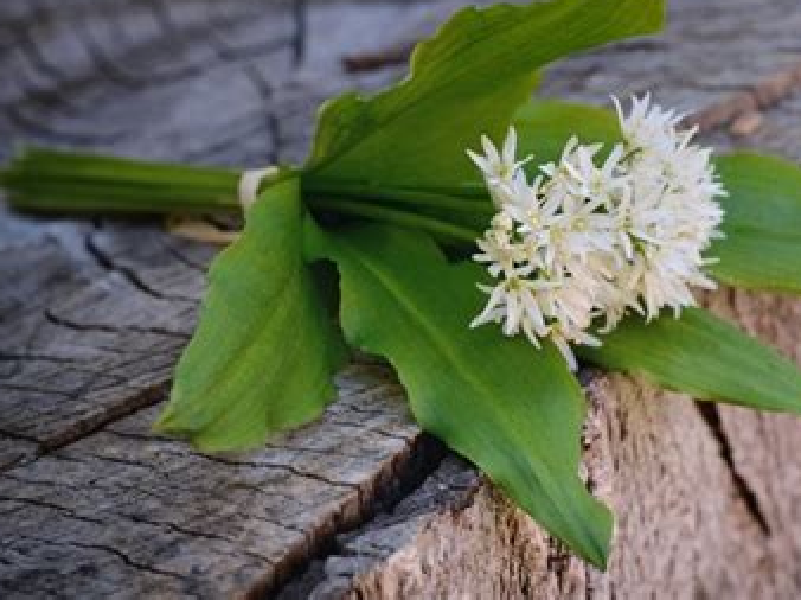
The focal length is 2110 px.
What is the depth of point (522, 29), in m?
0.51
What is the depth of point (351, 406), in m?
0.50
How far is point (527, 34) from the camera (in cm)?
50.9
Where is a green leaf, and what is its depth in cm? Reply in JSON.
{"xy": [496, 67], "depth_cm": 51.7}
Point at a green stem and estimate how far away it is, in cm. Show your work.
Position in the image: (404, 198)
Endpoints: (304, 186), (494, 209)
Apparent span = √((494 - 304)² + (209 - 186)²) = 191 px
Physical span ≈ 4.5 cm
Distance from the camera = focal length × physical span / apparent span = 2110 × 4.5 / 191 = 49.7 cm
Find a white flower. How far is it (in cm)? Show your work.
Position in the image: (598, 231)
Endpoints: (472, 323), (709, 157)
Apparent span = √((709 - 472)² + (323 - 157)²) = 289 px
Physical span ≈ 6.6 cm
Distance from the camera = focal length × physical span / apparent span = 2110 × 6.6 / 289 = 48.2 cm
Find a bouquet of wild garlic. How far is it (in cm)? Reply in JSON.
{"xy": [494, 252], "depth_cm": 48.0}
